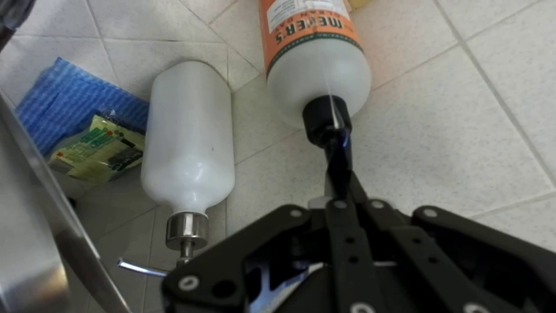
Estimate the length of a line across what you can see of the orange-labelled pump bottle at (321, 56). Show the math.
Real span ≈ 6.4 cm
Endpoints: (264, 61), (364, 53)
Span in the image = √((364 - 264)² + (61 - 53)²) = 100 px
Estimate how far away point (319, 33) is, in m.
0.190
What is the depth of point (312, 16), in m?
0.198
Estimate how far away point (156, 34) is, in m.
0.281
